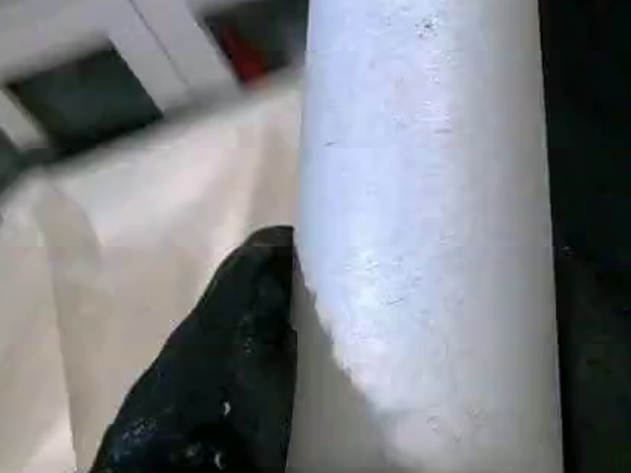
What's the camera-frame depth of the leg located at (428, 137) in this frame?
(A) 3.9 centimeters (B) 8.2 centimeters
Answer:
(B)
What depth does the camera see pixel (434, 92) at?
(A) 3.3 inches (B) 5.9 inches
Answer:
(A)
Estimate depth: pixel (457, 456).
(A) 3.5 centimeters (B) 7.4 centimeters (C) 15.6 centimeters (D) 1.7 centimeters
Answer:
(B)
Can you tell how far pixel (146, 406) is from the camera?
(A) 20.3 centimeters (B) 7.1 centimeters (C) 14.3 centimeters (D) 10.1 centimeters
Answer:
(B)
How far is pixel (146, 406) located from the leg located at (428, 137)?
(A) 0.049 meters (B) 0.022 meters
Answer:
(A)
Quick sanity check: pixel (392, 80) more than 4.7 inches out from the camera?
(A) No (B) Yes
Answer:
(A)
